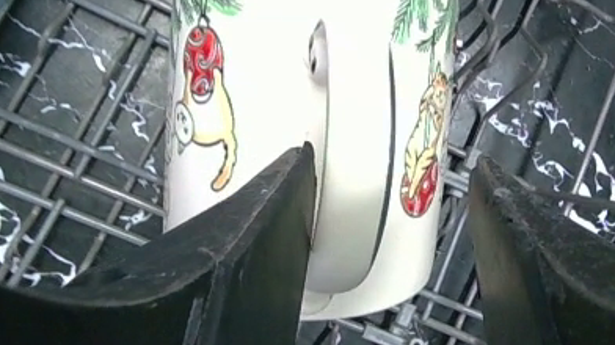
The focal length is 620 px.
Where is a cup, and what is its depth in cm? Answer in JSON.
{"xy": [330, 57], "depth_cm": 17.1}
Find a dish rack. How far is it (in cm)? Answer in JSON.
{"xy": [36, 135], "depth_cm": 26.5}
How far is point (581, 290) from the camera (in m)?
0.07
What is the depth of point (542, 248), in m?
0.09
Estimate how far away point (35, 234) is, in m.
0.26
